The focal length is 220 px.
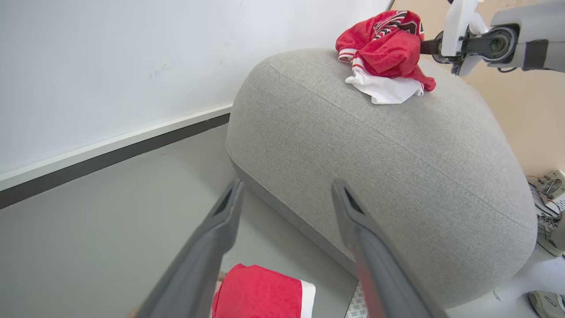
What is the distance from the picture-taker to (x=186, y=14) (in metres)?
0.441

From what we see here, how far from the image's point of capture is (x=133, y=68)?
423 mm

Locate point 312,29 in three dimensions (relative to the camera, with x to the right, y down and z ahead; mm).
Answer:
(115, -545, 829)

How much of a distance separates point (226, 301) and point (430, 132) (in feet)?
1.222

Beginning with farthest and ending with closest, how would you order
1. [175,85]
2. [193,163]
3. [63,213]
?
1. [193,163]
2. [175,85]
3. [63,213]

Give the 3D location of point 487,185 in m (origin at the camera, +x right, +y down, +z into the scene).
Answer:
(0.286, 0.024, 0.290)

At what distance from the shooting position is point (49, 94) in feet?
1.107

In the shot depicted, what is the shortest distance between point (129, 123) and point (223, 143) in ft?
0.847

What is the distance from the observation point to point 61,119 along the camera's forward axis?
0.374 metres

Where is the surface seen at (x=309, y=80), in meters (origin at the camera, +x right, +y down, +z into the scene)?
(0.044, -0.149, 0.364)

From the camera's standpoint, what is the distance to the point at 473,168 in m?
0.301

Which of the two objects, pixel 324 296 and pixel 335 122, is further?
pixel 324 296

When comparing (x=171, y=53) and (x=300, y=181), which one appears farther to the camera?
(x=171, y=53)

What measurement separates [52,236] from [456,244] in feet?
2.174

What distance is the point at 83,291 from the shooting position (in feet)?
1.074

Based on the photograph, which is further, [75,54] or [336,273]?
[336,273]

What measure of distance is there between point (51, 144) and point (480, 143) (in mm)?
760

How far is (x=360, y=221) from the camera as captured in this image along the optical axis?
8.0cm

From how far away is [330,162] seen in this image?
13.72 inches

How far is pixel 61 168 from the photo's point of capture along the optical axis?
16.50 inches

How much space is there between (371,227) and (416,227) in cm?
29.2

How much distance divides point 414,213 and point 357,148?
12.5 cm

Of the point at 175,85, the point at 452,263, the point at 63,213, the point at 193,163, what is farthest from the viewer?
the point at 193,163
